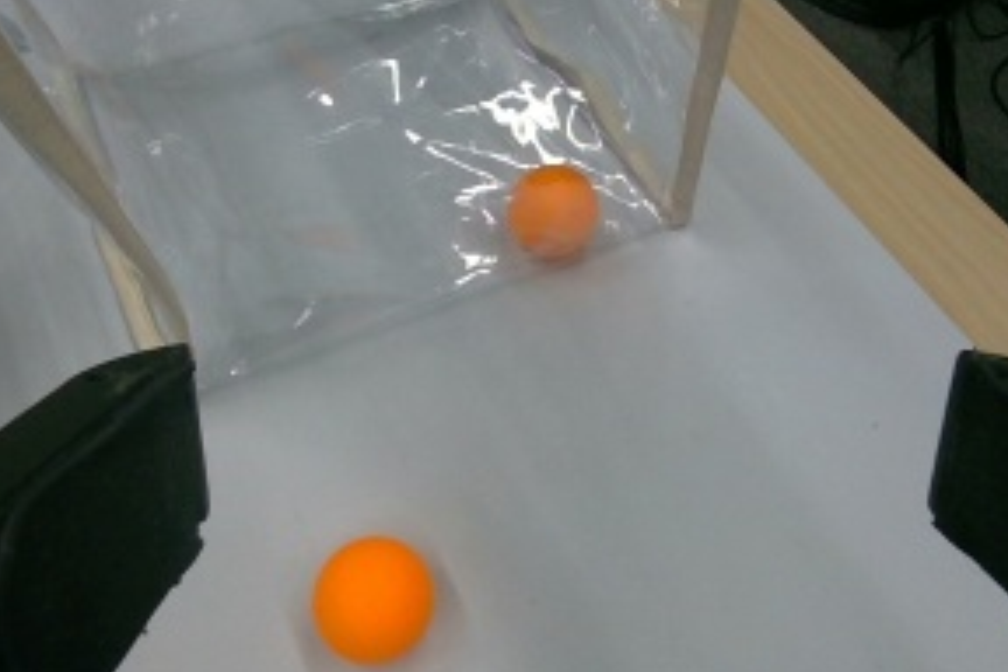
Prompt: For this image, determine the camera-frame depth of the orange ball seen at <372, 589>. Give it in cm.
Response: 23.6 centimetres

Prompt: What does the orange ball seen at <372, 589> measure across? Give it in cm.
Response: 3.8 centimetres

